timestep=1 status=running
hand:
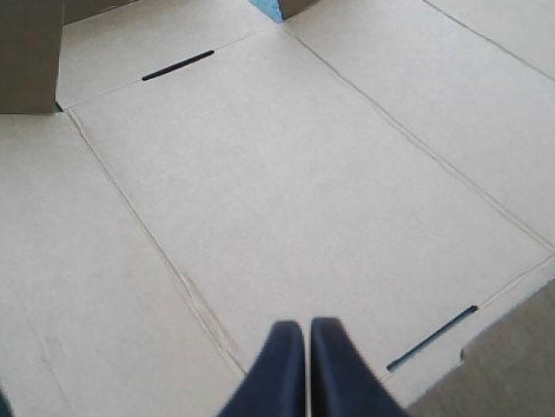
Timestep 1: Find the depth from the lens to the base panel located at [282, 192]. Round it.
36 cm.
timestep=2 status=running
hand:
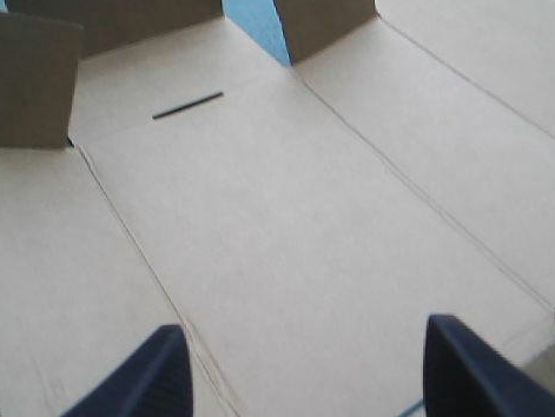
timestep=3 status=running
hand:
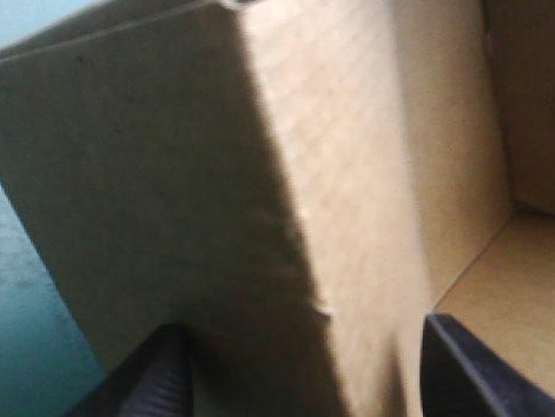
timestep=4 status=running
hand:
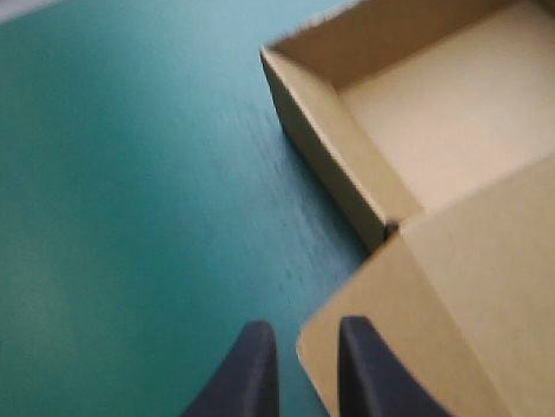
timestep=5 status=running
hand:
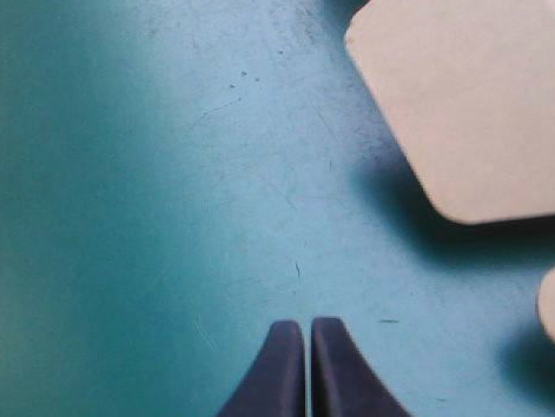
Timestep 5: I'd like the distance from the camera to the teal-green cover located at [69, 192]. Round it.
34 cm.
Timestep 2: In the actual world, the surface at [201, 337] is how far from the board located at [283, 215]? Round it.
10 cm.
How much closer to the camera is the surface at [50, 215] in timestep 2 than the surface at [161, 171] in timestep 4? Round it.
17 cm.
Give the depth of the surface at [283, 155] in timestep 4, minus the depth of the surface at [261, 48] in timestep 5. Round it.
15 cm.
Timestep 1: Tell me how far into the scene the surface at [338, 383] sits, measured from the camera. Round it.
9 cm.
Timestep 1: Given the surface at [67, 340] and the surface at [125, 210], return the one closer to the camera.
The surface at [67, 340].
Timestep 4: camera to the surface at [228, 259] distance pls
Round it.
49 cm.
